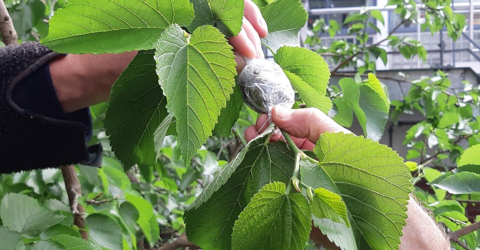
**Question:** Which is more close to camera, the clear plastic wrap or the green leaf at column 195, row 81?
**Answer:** the green leaf

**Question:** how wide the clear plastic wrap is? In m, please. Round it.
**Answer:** 0.05 metres

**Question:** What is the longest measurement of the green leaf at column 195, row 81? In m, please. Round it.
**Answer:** 0.11 metres

